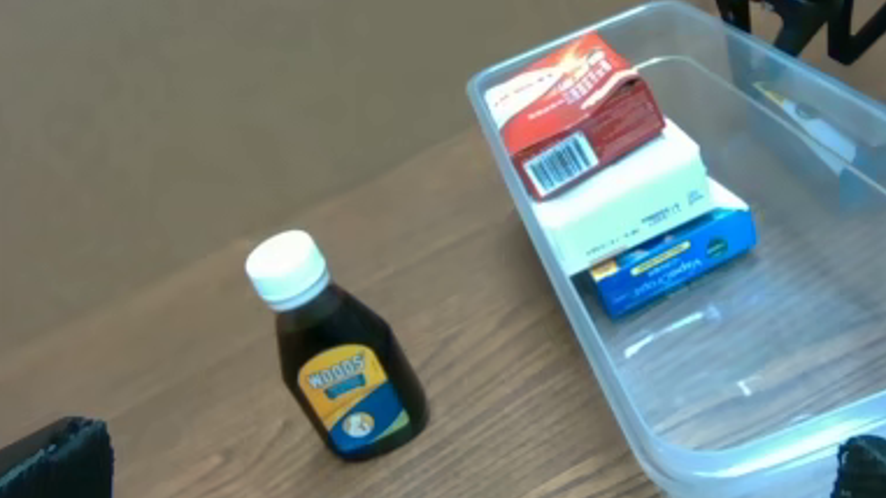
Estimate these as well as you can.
would moving the gripper left put more distance between it and the red box located at column 573, row 108? Write 1 for yes and 0 for no. 1
To get the bottle onto the red box located at column 573, row 108, is the required image direction down or up? up
Does the bottle show up to the left of the hand in the frame? Write 1 for yes and 0 for no. 1
